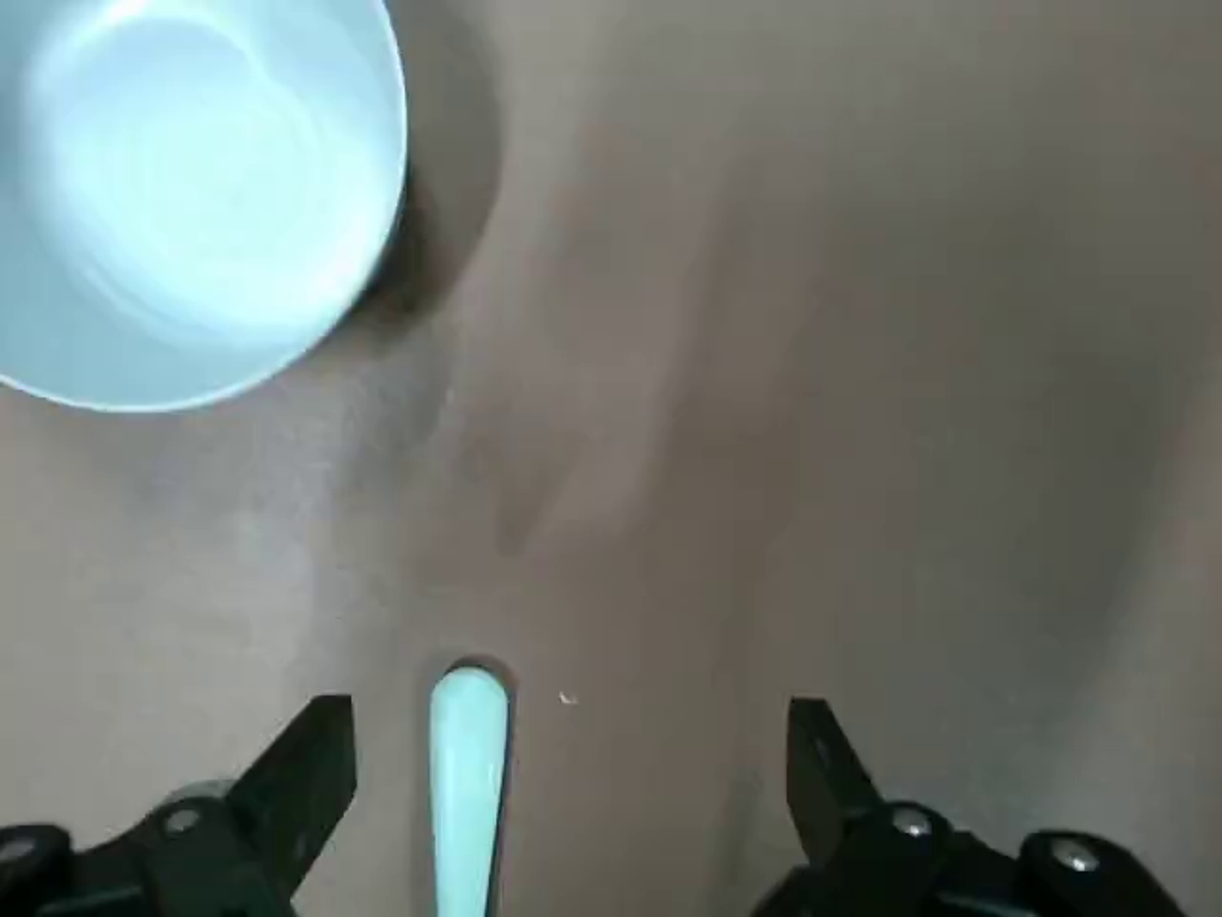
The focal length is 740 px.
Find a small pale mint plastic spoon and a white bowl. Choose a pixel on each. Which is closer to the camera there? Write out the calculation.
Small pale mint plastic spoon: pixel (468, 717), depth ≈ 22.1 cm
White bowl: pixel (205, 151), depth ≈ 19.3 cm
Compare the depths: 19.3 < 22.1
Closer: white bowl
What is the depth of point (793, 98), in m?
0.200
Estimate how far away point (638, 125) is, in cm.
20.0
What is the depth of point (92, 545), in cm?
21.5
